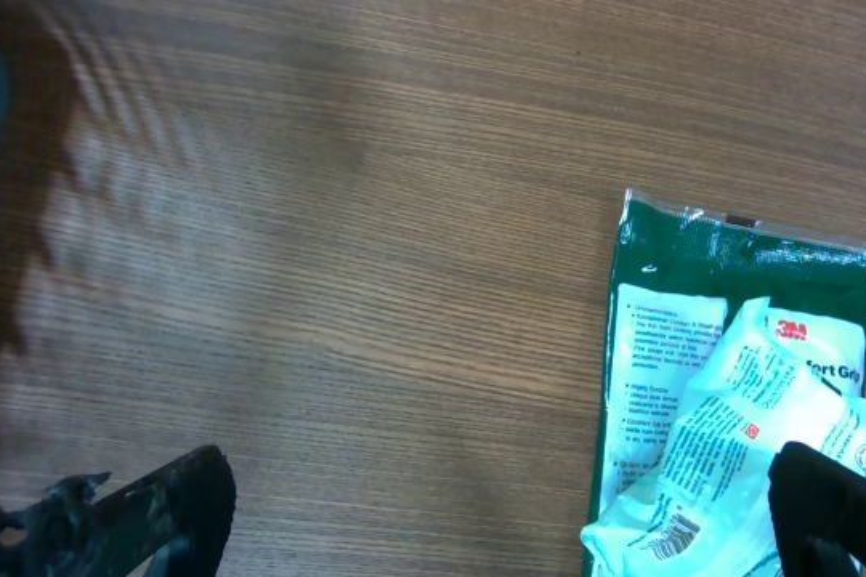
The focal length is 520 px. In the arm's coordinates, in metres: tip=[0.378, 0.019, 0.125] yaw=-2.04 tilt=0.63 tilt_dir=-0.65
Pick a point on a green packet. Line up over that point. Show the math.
Green packet: at (704, 258)
Going straight down, the gripper lands at: (461, 417)
Error right in the picture ~ 0.115 m
Error up in the picture ~ 0.074 m
Picture right, in the arm's axes = (cos(yaw), sin(yaw)) = (cos(-2.04), sin(-2.04)) = (-0.452, -0.892)
Picture up, in the arm's axes = (-sin(yaw), cos(yaw)) = (0.892, -0.452)
Move = error right * picture right + error up * picture up = 0.115 * (-0.452, -0.892) + 0.074 * (0.892, -0.452) = (0.014, -0.136) m
Goal = tip + move = (0.378, 0.019) + (0.014, -0.136) = (0.392, -0.117) m
Length of the move = sqrt(0.014**2 + (-0.136)**2) = 0.137 m
Already lined up (within 0.02 m)? 0.137 >= 0.02, so no
